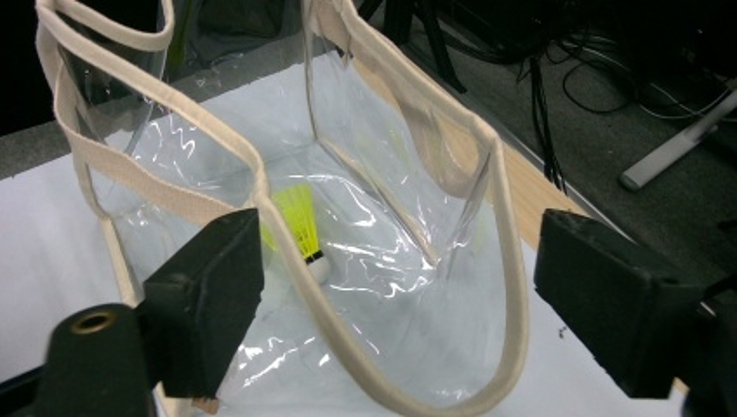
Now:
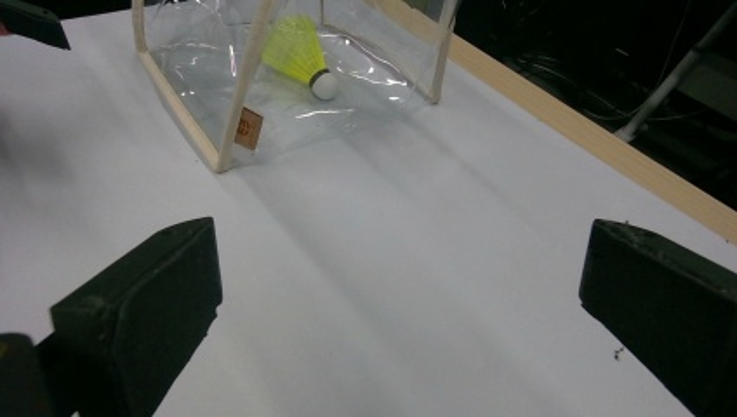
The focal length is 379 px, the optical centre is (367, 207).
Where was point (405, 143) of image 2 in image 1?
[403, 355]
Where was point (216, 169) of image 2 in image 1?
out of view
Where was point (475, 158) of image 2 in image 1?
[488, 376]
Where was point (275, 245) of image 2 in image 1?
out of view
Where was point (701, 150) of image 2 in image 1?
out of view
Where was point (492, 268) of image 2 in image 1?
out of view
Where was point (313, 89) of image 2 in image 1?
hidden
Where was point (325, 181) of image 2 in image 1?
out of view
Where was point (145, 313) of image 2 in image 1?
on the gripper
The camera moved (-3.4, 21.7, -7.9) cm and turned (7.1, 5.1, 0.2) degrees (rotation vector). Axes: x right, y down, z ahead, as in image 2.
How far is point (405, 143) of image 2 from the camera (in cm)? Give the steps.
Match in image 1: (403, 355)
Lens distortion: small
With the camera's turn undone = (403, 355) rotated by (-7.1, -5.1, -0.2) degrees = (371, 411)
Parallax in y = 411 - 143 = 268 px
Pixels from centre = 411 - 207 = 204 px
Depth = (focal length * move down - pixels from centre * move ahead) / parallax = (379 * 21.7 - 204 * (-7.9)) / 268 = (8224.3 - (-1611.6)) / 268 = 9835.9 / 268 = 36.7 cm
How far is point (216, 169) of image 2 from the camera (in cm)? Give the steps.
Match in image 1: out of view, so can't triangulate
Depth by eye: about 30.8 cm
